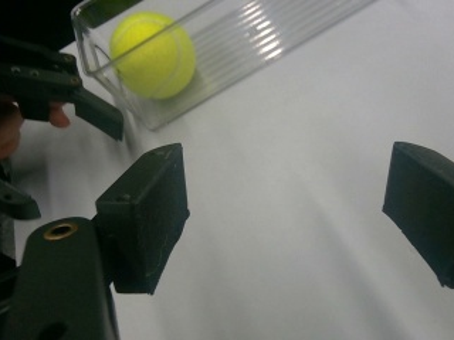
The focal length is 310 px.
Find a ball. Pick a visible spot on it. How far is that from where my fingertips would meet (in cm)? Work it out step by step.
Where the fingertips would meet: at (289, 187), depth: about 11.2 cm
Ball: at (153, 54), depth: about 22.5 cm
Forward = object depth - fingertip depth = 22.5 - 11.2 = 11.3 cm
Right of the fingertips: about -9.0 cm
Down from the fingertips: about -9.1 cm
Total distance = sqrt(forward^2 + right^2 + down^2) = sqrt(11.3^2 + (-9.0)^2 + (-9.1)^2) = 17.1 cm
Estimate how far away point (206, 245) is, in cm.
20.6
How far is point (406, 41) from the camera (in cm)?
24.0
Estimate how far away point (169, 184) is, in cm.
8.8
